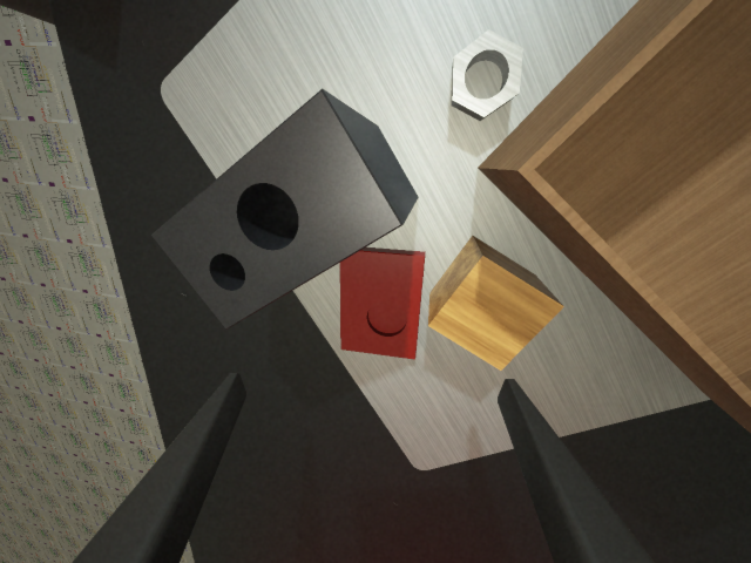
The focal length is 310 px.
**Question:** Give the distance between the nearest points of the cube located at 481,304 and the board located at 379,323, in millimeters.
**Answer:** 4

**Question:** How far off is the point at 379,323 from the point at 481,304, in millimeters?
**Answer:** 68

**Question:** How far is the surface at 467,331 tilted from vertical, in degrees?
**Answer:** 90

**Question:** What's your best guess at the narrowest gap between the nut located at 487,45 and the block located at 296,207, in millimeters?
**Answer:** 32

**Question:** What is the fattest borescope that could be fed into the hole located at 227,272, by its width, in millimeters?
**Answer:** 13

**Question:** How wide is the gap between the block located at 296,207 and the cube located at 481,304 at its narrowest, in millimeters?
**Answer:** 34

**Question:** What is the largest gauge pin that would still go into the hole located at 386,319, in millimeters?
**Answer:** 23

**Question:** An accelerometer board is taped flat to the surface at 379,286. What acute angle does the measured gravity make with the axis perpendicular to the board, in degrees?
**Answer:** 0

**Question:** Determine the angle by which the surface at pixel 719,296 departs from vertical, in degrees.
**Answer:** 90

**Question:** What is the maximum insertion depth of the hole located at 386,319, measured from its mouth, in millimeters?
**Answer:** 4

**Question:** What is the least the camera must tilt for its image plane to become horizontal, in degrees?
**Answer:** 23

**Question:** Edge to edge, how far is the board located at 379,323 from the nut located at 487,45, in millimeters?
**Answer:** 65

